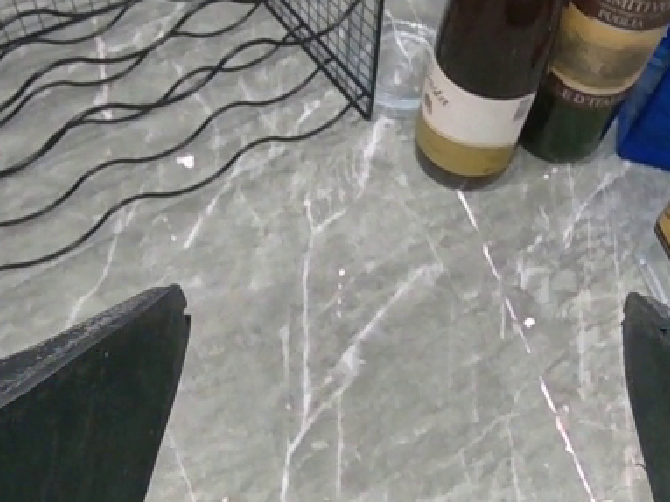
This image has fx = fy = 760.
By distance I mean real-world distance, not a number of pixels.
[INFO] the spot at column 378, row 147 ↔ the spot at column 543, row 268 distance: 5.8in
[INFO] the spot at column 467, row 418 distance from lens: 18.1in
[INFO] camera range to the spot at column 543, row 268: 20.2in
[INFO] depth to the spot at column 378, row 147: 21.8in
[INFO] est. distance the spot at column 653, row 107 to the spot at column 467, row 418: 10.2in
